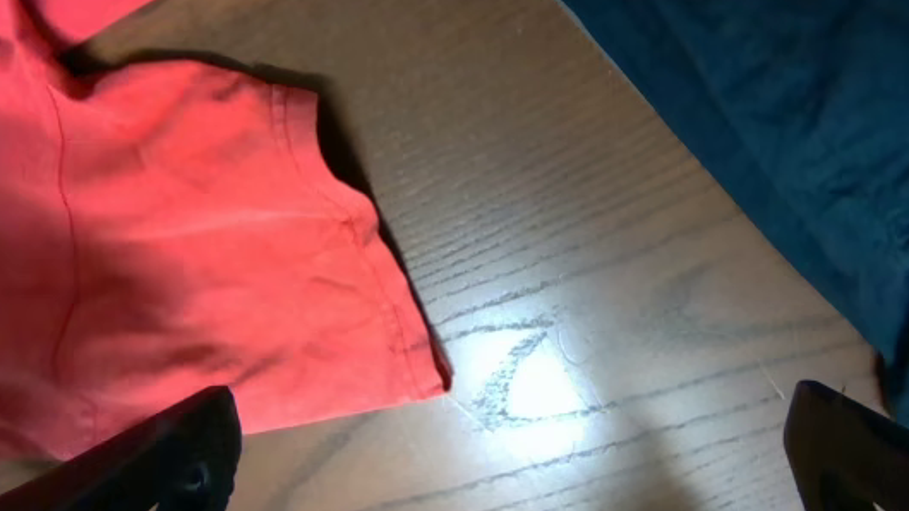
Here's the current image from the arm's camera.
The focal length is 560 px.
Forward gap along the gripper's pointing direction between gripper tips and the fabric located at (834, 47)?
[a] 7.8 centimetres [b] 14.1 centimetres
[b]
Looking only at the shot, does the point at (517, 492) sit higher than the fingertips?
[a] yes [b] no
[b]
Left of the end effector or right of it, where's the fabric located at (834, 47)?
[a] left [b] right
[b]
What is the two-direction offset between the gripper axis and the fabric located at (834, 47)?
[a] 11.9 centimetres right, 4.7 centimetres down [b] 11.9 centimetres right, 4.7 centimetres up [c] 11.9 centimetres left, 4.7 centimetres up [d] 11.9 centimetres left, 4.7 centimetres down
[b]
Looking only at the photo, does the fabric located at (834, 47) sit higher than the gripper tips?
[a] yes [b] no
[a]
